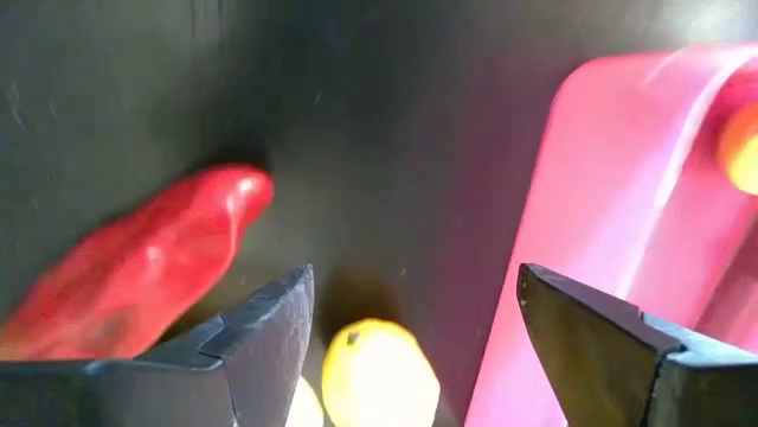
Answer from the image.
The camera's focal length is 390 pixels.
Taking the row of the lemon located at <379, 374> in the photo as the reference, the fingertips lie above it.
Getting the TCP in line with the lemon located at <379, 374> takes 13 mm to the left and 62 mm down.
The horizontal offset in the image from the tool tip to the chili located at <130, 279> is 89 mm to the left.
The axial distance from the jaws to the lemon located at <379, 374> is 31 mm.
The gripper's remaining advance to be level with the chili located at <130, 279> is 7 mm.
